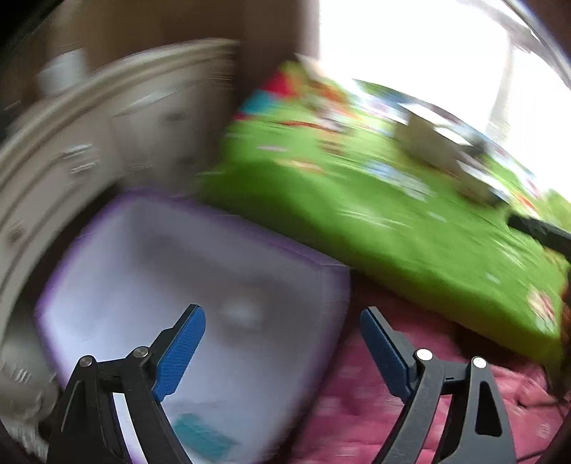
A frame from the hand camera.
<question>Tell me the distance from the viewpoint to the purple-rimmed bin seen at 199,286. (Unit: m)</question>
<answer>Approximately 0.293m.</answer>
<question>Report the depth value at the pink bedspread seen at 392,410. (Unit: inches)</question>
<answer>6.5in or so.</answer>
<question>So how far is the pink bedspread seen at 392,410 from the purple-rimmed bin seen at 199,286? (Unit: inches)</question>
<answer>My estimate is 11.6in.</answer>
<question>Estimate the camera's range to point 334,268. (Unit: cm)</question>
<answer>18.4cm, roughly.</answer>
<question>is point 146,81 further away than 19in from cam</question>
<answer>no</answer>
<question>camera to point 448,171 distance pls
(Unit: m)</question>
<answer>0.300m, roughly.</answer>
